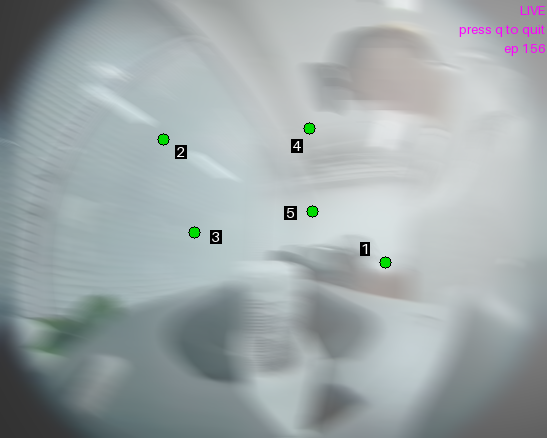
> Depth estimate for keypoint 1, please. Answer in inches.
82.9
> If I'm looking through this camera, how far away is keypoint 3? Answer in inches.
19.4
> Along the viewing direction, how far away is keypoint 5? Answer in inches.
116.6
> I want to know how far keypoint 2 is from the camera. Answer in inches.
14.1
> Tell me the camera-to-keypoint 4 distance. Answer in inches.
82.1
